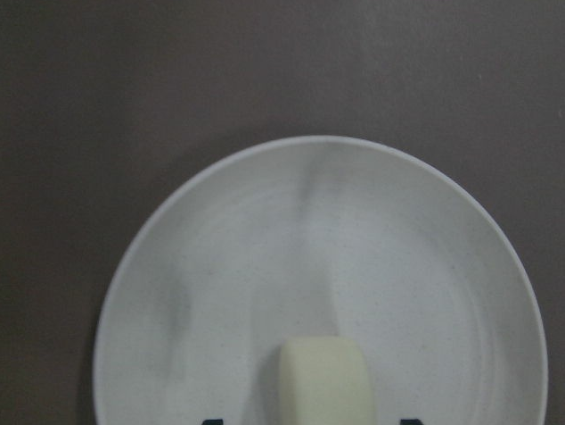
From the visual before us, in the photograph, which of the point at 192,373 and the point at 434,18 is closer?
the point at 192,373

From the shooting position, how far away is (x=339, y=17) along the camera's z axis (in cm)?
25.0

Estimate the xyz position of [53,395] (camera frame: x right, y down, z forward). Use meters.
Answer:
(-0.114, 0.091, 0.205)

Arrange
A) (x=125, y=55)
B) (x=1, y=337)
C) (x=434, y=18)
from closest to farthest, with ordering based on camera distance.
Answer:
1. (x=1, y=337)
2. (x=125, y=55)
3. (x=434, y=18)

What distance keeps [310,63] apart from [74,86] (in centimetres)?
13.2

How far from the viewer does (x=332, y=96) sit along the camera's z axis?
242 mm

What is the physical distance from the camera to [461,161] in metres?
0.25

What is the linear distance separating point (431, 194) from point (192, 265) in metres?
0.13

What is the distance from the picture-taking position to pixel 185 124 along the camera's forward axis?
0.23 m

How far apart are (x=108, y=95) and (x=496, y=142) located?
22.8cm

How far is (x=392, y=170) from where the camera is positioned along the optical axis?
227 millimetres

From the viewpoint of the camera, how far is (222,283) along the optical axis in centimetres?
21.5

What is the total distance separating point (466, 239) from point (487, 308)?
0.127 ft

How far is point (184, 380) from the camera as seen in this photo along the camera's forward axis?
208 mm

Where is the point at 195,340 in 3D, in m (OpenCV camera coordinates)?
(-0.044, 0.065, 0.211)

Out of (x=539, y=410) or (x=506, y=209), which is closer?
(x=539, y=410)

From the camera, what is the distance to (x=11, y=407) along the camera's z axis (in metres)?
0.20

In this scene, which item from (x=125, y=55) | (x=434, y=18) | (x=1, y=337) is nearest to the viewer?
(x=1, y=337)

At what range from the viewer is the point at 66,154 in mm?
221

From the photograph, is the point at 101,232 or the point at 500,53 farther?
the point at 500,53

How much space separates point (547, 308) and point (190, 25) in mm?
261

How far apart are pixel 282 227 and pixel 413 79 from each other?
12.2 cm

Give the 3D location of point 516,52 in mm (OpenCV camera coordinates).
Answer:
(148, -101, 261)
